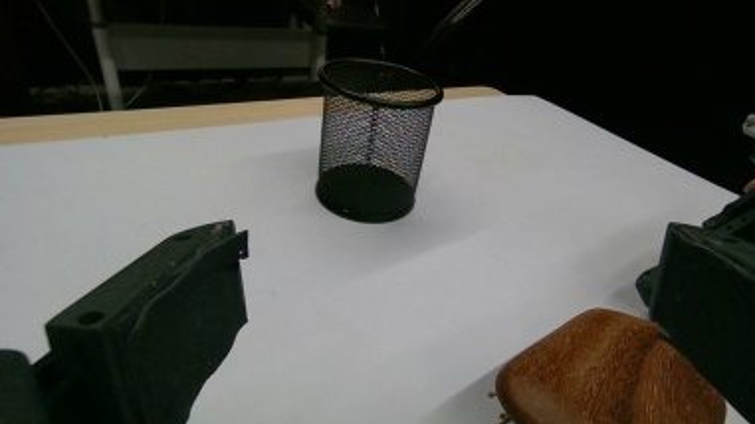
The longest visible dimension of the cup is 12.6 centimetres.
The cup is approximately 7.5 centimetres in width.
The distance from the camera to the cup is 30.5 centimetres.
